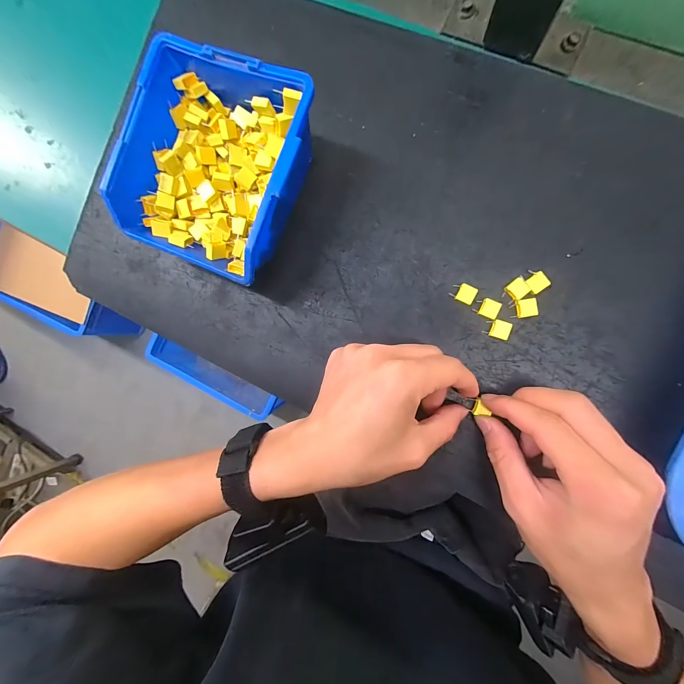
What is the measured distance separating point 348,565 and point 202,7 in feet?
1.798

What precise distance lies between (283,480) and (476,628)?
282mm

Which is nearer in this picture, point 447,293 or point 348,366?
point 348,366

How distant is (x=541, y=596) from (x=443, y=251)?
0.281m

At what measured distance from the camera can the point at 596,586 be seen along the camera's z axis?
0.170 meters

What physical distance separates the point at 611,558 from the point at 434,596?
22.3 centimetres

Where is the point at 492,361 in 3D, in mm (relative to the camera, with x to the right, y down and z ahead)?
(116, 15, 228)

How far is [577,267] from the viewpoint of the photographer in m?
0.218

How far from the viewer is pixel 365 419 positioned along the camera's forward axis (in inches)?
6.89

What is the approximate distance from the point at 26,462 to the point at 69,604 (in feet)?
4.292

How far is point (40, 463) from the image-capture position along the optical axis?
1013 mm

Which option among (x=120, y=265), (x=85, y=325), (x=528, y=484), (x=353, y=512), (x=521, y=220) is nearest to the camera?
(x=528, y=484)

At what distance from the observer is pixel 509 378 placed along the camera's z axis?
0.227m

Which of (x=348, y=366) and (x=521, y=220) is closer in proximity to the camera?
(x=348, y=366)

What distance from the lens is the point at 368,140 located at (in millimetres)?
240

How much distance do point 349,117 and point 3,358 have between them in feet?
5.219

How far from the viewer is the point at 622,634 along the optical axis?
0.175 meters

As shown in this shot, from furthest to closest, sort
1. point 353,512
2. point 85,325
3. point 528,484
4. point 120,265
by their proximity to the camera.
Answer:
point 85,325 → point 353,512 → point 120,265 → point 528,484

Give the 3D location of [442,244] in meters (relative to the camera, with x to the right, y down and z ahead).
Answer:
(0.079, -0.077, 0.232)

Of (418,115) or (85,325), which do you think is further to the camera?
(85,325)

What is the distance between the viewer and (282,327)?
0.250m

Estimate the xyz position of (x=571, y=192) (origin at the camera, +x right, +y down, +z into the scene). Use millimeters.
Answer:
(172, -112, 220)

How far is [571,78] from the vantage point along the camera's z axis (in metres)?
0.218
